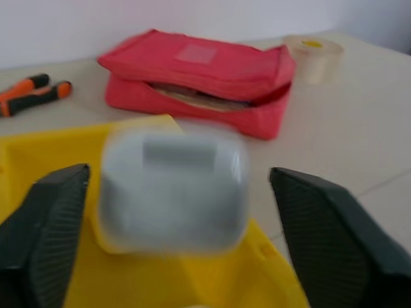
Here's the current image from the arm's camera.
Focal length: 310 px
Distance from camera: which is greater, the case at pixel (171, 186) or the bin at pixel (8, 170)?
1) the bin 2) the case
1) the bin
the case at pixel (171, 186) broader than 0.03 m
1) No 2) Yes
2) Yes
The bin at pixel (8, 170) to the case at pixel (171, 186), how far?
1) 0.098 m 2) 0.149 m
2) 0.149 m
